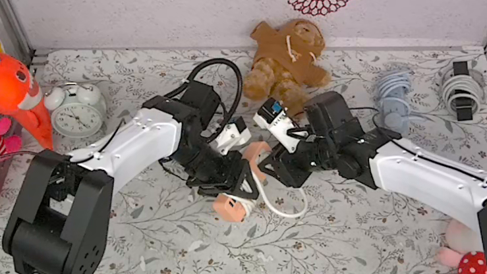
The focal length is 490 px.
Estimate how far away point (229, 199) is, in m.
0.84
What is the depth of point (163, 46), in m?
1.25
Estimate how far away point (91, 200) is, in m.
0.50
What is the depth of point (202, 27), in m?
1.24
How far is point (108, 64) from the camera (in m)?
1.22
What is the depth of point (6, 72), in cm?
90.7
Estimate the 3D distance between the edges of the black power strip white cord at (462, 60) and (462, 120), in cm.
15.5
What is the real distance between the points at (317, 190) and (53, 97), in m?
0.56
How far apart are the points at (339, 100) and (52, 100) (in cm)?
58.3
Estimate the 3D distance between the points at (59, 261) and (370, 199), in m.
0.66
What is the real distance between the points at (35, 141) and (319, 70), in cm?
65.6
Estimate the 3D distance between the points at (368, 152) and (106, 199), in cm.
34.8
